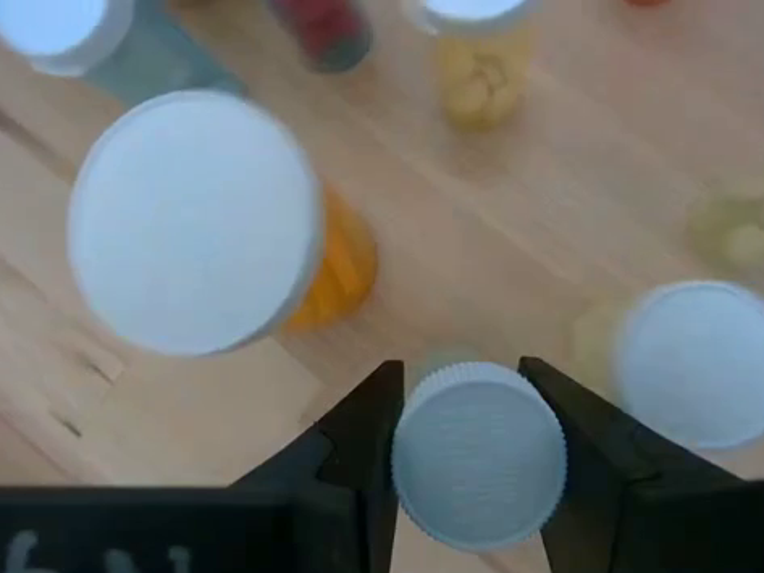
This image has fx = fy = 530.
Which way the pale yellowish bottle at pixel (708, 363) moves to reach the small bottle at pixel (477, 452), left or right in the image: left.
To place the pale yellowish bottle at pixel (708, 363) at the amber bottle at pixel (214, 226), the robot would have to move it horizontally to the left in the image.
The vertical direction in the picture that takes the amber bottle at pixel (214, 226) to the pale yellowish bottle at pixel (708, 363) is down.
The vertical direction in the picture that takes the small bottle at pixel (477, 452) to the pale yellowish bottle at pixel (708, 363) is up.
